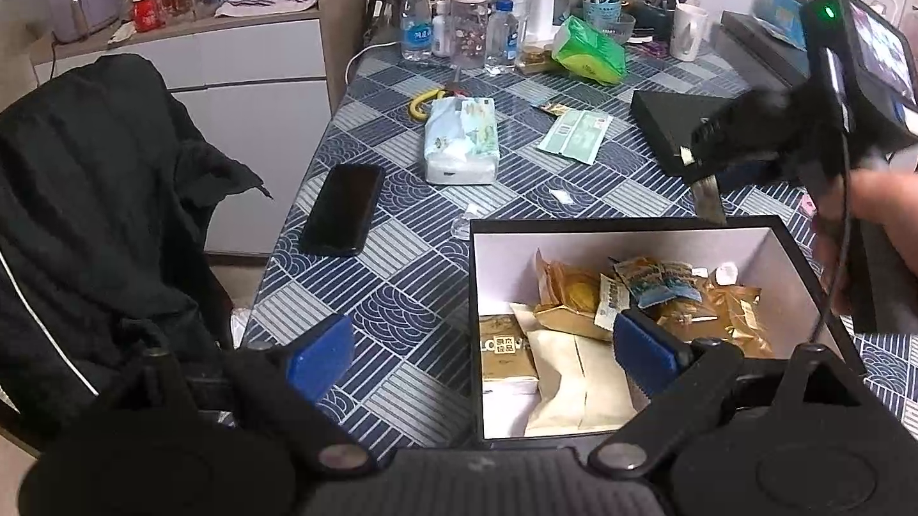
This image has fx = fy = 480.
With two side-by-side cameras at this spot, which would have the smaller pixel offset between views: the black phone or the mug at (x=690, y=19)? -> The mug
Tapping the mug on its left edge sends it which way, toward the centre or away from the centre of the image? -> Away from the centre
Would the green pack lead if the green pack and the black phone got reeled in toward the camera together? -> No
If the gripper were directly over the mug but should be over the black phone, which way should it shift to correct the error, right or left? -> Left
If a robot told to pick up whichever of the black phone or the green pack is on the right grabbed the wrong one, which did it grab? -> The black phone
